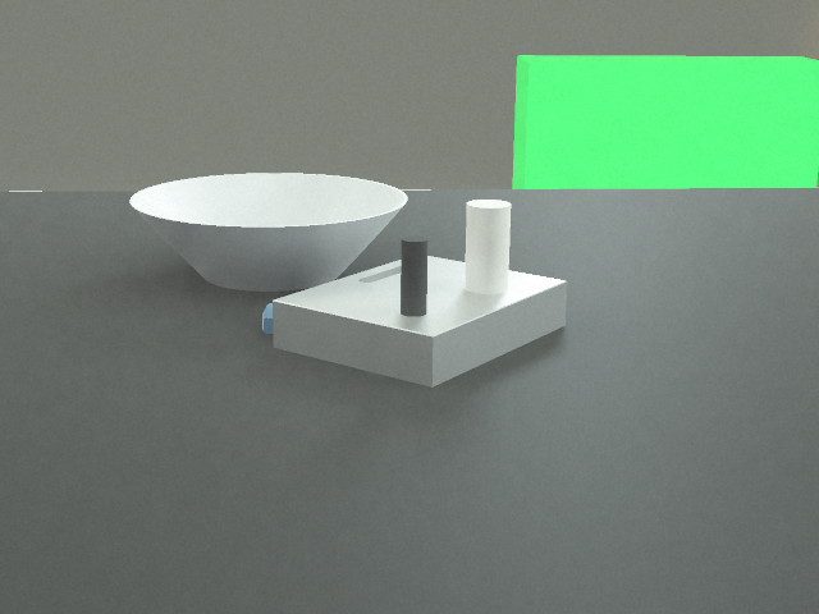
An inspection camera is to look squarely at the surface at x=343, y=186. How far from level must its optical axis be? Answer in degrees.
roughly 40 deg
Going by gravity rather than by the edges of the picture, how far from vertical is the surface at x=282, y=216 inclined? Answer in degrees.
roughly 41 deg
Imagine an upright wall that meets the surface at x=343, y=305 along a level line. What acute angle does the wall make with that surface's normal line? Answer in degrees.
roughly 0 deg
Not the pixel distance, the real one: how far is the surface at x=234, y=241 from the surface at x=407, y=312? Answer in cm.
roughly 12.0 cm
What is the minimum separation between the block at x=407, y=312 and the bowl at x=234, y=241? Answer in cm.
roughly 2.4 cm
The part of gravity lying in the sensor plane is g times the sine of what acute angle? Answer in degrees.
roughly 74 deg
